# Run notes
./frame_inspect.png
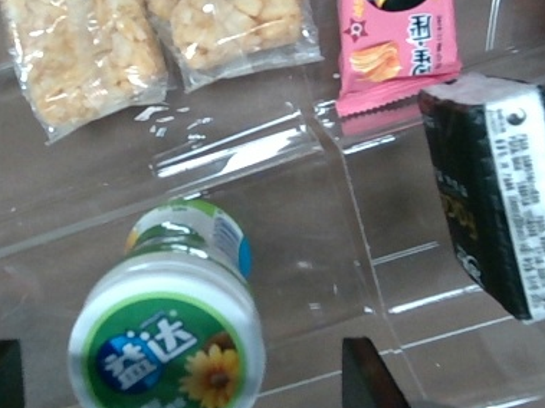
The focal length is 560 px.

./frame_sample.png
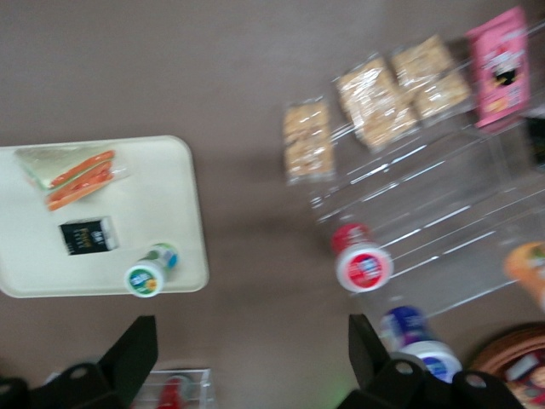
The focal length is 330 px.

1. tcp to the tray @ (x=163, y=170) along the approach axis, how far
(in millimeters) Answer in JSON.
{"value_mm": 363}
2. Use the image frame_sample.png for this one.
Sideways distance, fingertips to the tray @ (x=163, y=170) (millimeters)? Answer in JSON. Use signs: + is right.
{"right_mm": -168}
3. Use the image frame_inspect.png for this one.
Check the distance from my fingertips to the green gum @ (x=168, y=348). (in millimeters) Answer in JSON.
{"value_mm": 6}
